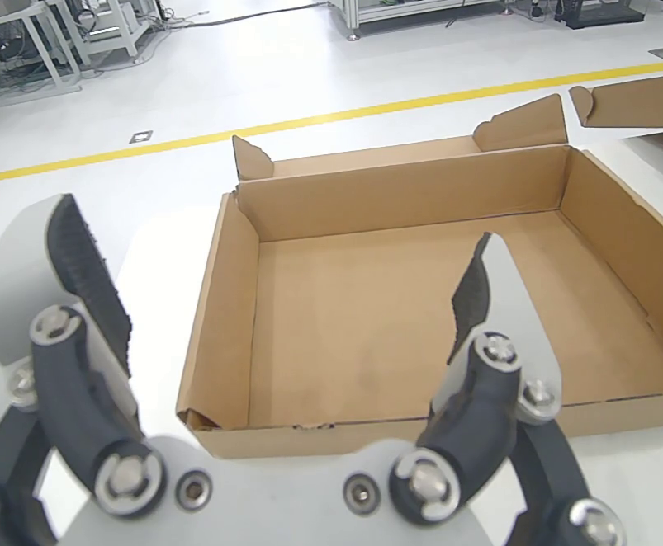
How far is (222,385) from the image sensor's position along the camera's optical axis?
256mm

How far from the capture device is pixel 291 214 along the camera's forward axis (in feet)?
1.255

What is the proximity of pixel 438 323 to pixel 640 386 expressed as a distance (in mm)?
129

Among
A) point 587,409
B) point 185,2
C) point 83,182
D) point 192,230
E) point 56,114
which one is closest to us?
point 587,409

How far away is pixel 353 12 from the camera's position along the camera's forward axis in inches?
103.14

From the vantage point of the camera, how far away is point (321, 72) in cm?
236.3

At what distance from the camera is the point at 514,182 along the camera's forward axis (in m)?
0.378

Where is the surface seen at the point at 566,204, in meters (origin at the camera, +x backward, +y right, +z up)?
(-0.384, 0.217, 0.063)

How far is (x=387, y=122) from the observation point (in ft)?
6.295

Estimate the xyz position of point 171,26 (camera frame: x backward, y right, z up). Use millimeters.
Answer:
(-3428, -1568, 2436)

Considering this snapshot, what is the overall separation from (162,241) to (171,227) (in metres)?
0.022

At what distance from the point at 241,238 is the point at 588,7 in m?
3.155

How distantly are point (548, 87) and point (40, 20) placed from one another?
3.625 metres

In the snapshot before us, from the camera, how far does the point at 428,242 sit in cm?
38.4

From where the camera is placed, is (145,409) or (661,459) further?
(145,409)

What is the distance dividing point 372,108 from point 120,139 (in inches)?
58.22

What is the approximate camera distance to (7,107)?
2.660 metres

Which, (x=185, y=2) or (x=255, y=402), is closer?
(x=255, y=402)

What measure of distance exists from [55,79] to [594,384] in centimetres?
376.4

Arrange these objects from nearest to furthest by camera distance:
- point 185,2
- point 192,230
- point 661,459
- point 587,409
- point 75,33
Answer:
point 587,409 < point 661,459 < point 192,230 < point 75,33 < point 185,2

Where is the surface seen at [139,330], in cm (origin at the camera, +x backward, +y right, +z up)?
(-34.7, -17.3, -5.4)

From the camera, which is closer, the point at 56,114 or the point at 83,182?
the point at 83,182

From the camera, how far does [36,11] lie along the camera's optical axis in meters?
2.390
